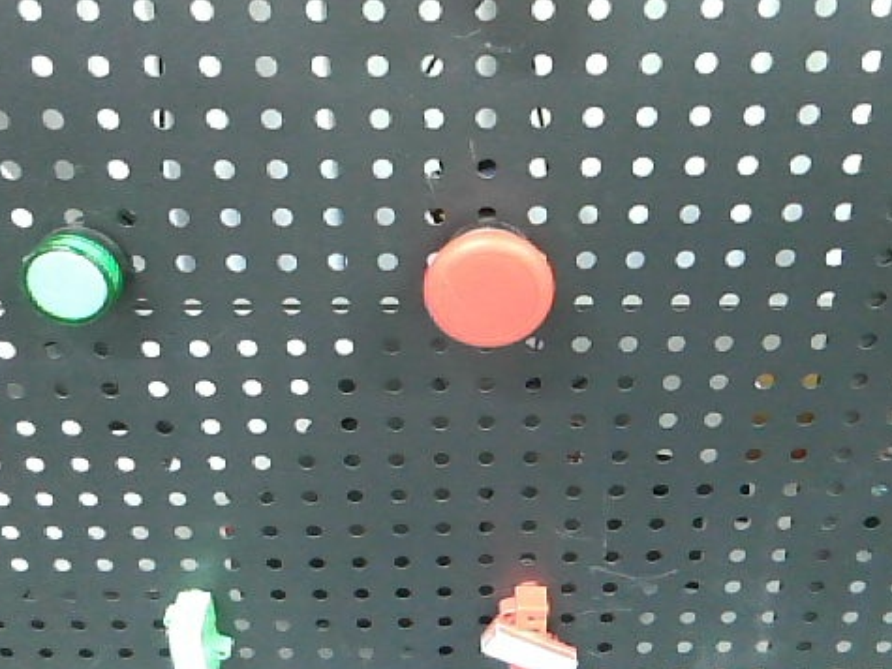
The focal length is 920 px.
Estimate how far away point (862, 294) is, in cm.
30.3
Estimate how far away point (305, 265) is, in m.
0.294
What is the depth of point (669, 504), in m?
0.340
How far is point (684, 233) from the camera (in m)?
0.289
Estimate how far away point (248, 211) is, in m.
0.284
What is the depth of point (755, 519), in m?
0.345
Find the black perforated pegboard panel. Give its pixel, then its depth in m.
(292, 307), 0.299 m
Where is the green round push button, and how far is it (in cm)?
(70, 277), 28.1 cm
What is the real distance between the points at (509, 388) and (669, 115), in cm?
10.6
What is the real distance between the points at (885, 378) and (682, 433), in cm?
7.2
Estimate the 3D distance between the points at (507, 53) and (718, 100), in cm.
6.4
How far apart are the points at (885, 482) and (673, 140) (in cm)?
15.9
